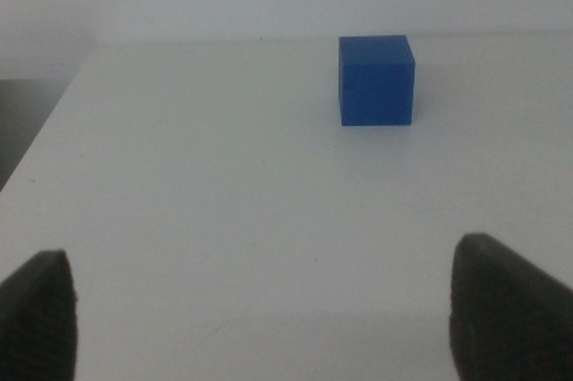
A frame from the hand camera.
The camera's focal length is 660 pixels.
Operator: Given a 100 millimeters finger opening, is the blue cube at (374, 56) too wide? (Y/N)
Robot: N.
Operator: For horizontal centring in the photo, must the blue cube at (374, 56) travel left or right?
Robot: Left.
